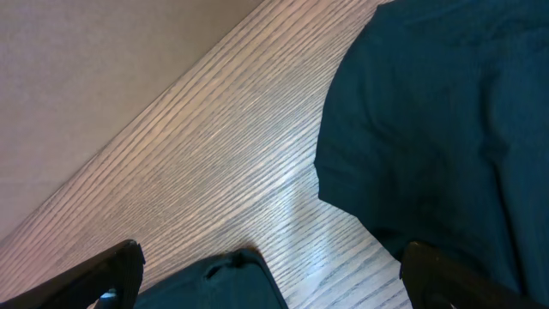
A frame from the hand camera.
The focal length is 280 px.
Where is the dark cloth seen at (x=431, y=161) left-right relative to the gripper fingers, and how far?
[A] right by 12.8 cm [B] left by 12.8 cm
A
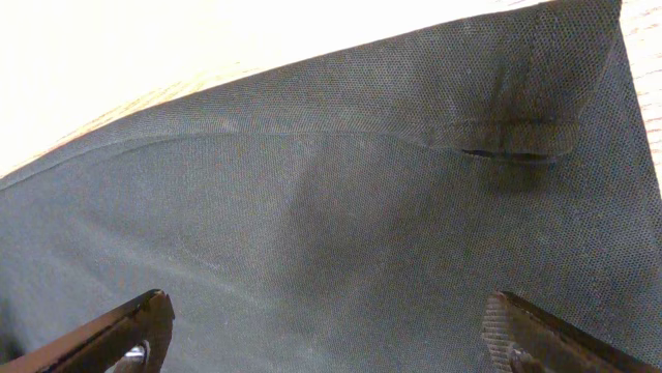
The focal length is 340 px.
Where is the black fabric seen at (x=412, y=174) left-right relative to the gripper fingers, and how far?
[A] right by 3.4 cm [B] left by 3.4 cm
A
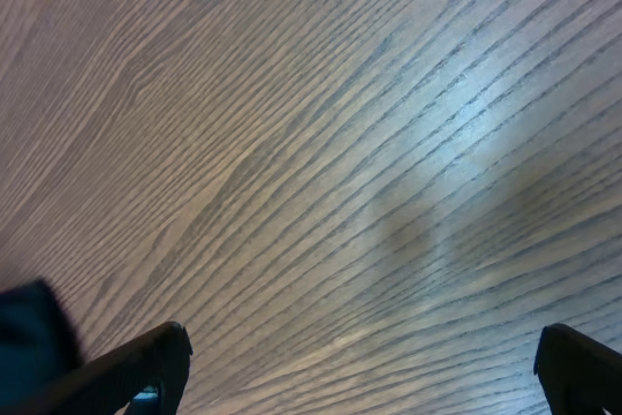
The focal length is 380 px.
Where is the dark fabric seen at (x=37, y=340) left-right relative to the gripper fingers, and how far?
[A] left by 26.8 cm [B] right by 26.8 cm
A
